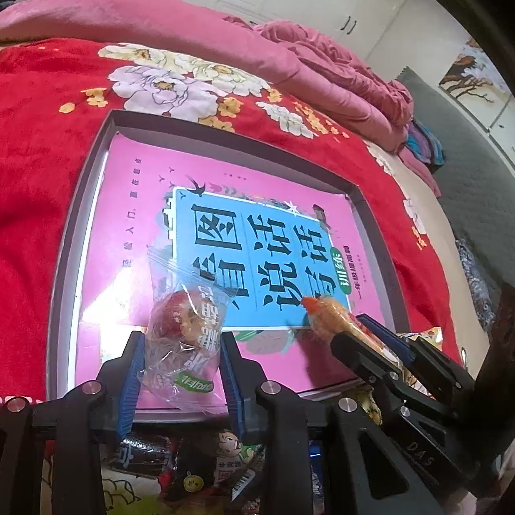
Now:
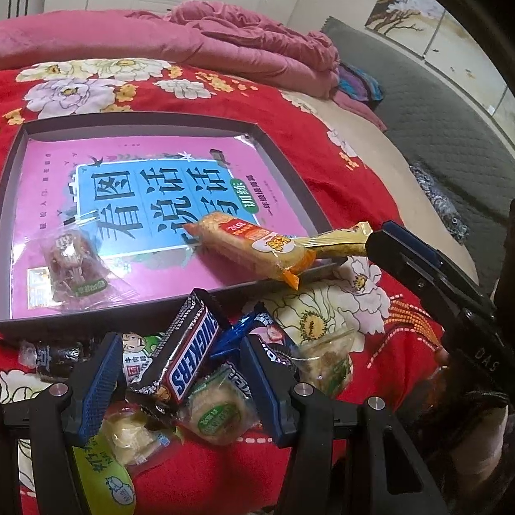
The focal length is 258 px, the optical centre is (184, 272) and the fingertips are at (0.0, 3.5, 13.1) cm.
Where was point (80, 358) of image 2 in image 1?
[171, 461]
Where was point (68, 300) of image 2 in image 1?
[160, 383]
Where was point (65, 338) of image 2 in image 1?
[153, 435]
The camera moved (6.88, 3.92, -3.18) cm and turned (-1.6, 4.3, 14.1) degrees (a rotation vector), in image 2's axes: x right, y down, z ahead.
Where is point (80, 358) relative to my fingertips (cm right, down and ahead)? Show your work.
In image 1: (171, 461)
Lens distortion: too large to triangulate
Estimated depth ≈ 13.9 cm
Right of the camera ≈ -6.2 cm
Down from the camera ≈ 5.1 cm
Offset = (right, down, depth) − fingertips = (-6.2, 5.1, 13.9) − (0.0, 3.5, 13.1) = (-6.2, 1.6, 0.8) cm
Is that point where the fingertips would close? no
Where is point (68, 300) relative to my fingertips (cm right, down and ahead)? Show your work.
In image 1: (160, 383)
Lens distortion: too large to triangulate
Estimated depth ≈ 14.8 cm
Right of the camera ≈ -7.2 cm
Down from the camera ≈ 1.7 cm
Offset = (right, down, depth) − fingertips = (-7.2, 1.7, 14.8) − (0.0, 3.5, 13.1) = (-7.2, -1.8, 1.7) cm
Is that point where the fingertips would close? no
